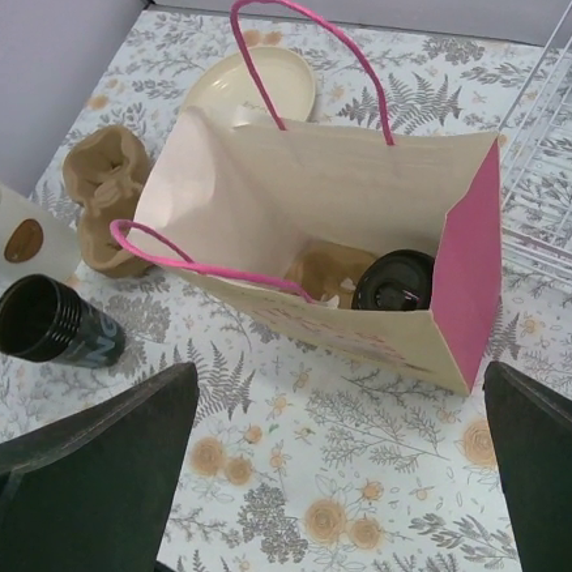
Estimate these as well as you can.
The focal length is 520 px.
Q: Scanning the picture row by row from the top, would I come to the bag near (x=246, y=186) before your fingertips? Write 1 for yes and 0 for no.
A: 1.
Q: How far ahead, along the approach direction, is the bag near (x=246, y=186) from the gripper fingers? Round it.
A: Around 11 inches.
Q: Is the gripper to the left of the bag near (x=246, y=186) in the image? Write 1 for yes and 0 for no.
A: 0
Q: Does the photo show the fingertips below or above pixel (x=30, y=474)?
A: Above.
